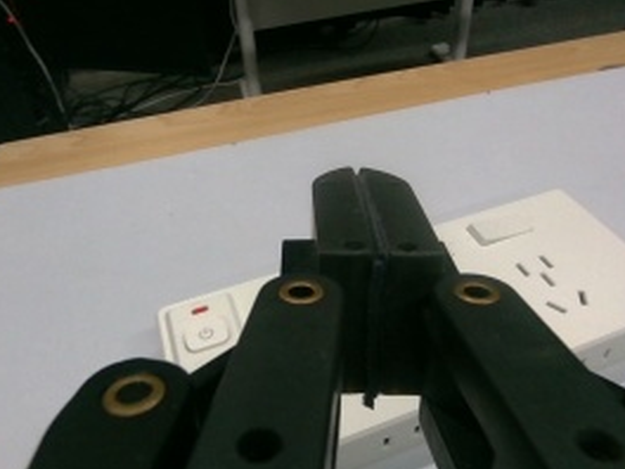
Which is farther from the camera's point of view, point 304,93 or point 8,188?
point 304,93

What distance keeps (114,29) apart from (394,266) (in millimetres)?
2142

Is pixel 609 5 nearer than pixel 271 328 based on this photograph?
No

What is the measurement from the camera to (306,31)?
2354 millimetres

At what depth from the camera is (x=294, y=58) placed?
7.211ft

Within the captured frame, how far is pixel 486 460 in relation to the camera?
7.0 cm

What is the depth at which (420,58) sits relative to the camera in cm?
214.7

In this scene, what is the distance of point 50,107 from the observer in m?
1.646

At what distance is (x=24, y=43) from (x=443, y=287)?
1939mm

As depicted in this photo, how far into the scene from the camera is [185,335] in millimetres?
215

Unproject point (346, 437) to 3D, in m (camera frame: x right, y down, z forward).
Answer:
(0.012, 0.072, 0.182)

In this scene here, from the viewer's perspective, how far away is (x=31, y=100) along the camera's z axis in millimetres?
1501

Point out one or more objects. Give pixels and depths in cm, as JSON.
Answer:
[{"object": "power strip", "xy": [529, 266], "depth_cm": 23.5}]

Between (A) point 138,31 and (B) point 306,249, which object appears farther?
(A) point 138,31

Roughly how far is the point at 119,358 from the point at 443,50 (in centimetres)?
218.9

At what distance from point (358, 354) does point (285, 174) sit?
0.263 metres

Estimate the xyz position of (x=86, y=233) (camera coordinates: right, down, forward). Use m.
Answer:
(-0.137, -0.001, 0.312)

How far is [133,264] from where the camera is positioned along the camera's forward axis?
0.952 ft
